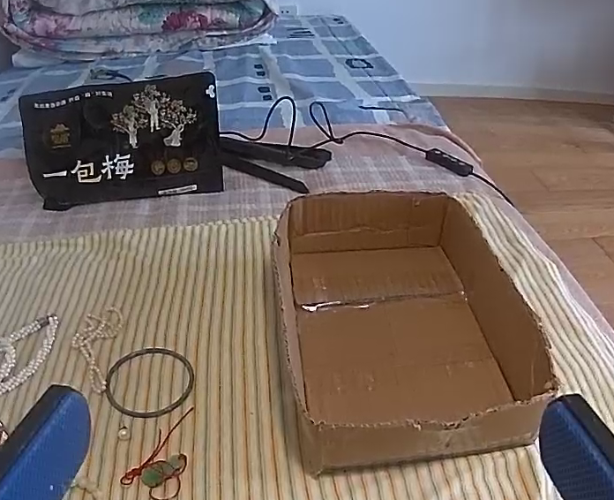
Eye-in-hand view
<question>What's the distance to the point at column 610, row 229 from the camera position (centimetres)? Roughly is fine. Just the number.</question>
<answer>121</answer>
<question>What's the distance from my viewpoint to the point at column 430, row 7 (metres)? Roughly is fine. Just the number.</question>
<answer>1.75</answer>
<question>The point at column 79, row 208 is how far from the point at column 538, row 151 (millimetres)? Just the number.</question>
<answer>1403</answer>
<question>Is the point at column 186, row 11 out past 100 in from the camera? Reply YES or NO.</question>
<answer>NO</answer>
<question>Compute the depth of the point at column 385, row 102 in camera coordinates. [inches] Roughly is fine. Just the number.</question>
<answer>38</answer>
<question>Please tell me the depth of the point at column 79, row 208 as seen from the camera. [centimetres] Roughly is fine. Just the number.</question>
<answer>62</answer>
